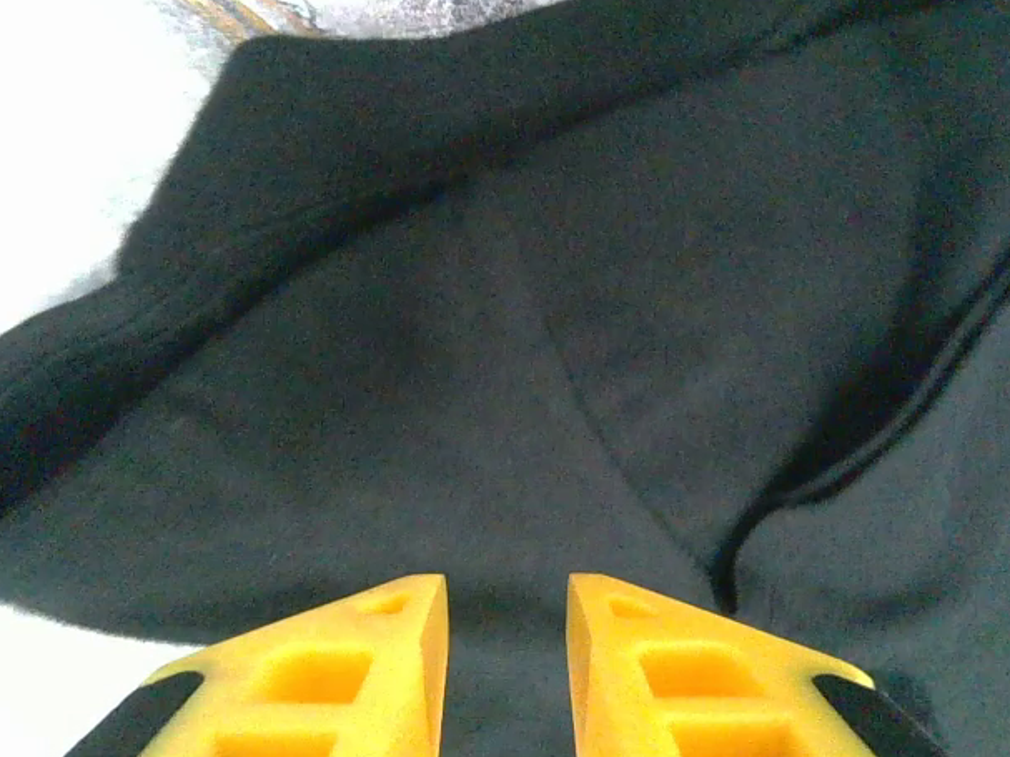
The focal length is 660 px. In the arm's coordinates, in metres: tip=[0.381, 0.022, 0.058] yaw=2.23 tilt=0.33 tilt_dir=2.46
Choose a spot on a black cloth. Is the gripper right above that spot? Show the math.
Black cloth: pixel (624, 282)
Spot straight below the gripper: (440, 468)
Offset right in the picture ≈ 0.038 m
Offset up in the picture ≈ 0.035 m
Picture right, in the arm's axes = (cos(yaw), sin(yaw)) = (cos(2.23), sin(2.23)) = (-0.612, 0.790)
Picture up, in the arm's axes = (-sin(yaw), cos(yaw)) = (-0.790, -0.612)
Move = offset right × picture right + offset up × picture up = 0.038 × (-0.612, 0.790) + 0.035 × (-0.790, -0.612) = (-0.051, 0.009) m
New position = tip + move = (0.381, 0.022) + (-0.051, 0.009) = (0.330, 0.031) m
Distance to move = √((-0.051)² + 0.009²) = 0.052 m
Lined up (within 0.02 m)? 0.052 ≥ 0.02, so no
